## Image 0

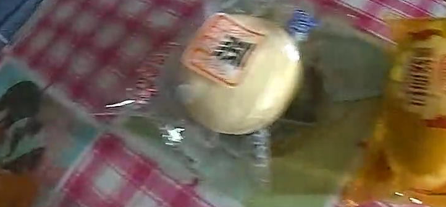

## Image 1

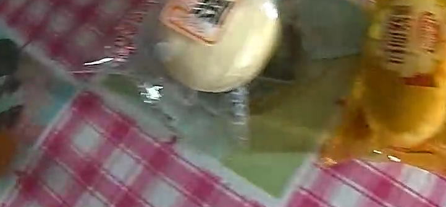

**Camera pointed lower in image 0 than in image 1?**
no

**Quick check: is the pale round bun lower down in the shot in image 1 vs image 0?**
no

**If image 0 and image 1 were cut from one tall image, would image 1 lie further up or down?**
down

